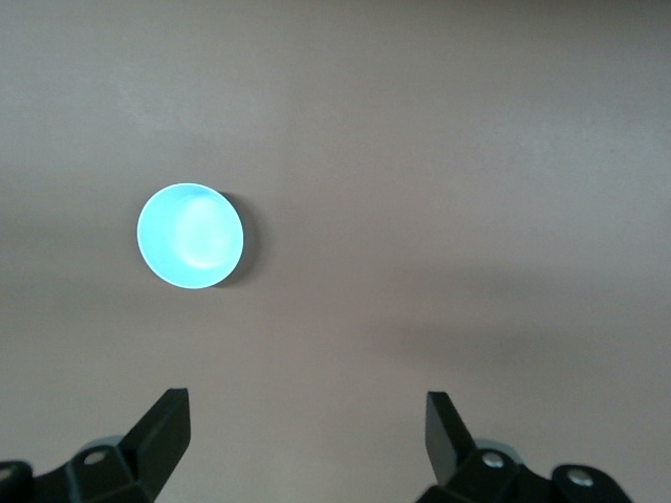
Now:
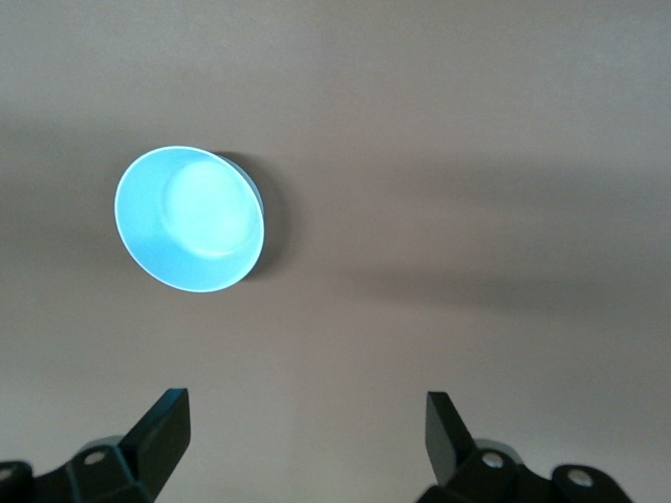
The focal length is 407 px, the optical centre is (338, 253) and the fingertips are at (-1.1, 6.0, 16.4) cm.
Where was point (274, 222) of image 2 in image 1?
[249, 242]
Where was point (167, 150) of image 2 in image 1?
[181, 186]
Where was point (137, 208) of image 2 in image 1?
[154, 226]
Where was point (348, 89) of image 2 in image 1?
[305, 155]
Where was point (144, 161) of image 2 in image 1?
[163, 193]
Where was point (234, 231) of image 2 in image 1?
[220, 247]
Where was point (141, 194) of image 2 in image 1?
[157, 216]
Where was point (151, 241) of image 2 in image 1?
[160, 250]
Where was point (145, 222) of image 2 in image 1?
[157, 237]
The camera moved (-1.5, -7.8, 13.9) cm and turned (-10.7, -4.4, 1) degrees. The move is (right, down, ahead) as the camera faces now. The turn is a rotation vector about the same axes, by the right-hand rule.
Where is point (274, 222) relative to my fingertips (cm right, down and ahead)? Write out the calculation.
In image 1: (249, 242)
Lens distortion: small
Without the rotation = (249, 242) rotated by (10.7, 4.4, -1) degrees = (279, 167)
Shift in y = 167 - 222 = -55 px
Pixels from centre = 167 - 253 = -86 px
Depth = (focal length × move down - pixels from centre × move ahead) / shift = (407 × (-7.8) - (-86) × 13.9) / (-55) = (-3174.6 - (-1195.4)) / (-55) = -1979.2 / (-55) = 36.0 cm
Right of the camera = (x - centre x) × depth / focal length = (274 - 338) × 36.0 / 407 = -5.7 cm
Down from the camera = (y - centre y) × depth / focal length = (222 - 253) × 36.0 / 407 = -2.7 cm
Offset = (right, down, depth) - fingertips = (-5.7, -2.7, 36.0) - (-1.1, 6.0, 16.4) = (-4.6, -8.7, 19.6) cm
Would the fingertips close on that exact spot? no
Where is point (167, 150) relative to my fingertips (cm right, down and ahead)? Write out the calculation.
In image 1: (181, 186)
Lens distortion: small
Without the rotation = (181, 186) rotated by (10.7, 4.4, -1) degrees = (208, 110)
Shift in x = 208 - 167 = 41 px
Pixels from centre = 208 - 338 = -130 px
Depth = (focal length × move right - pixels from centre × move ahead) / shift = (407 × (-1.5) - (-130) × 13.9) / 41 = (-610.5 - (-1807)) / 41 = 1196.5 / 41 = 29.2 cm
Right of the camera = (x - centre x) × depth / focal length = (167 - 338) × 29.2 / 407 = -12.3 cm
Down from the camera = (y - centre y) × depth / focal length = (150 - 253) × 29.2 / 407 = -7.4 cm
Offset = (right, down, depth) - fingertips = (-12.3, -7.4, 29.2) - (-1.1, 6.0, 16.4) = (-11.2, -13.4, 12.8) cm
Would the fingertips close on that exact spot? no
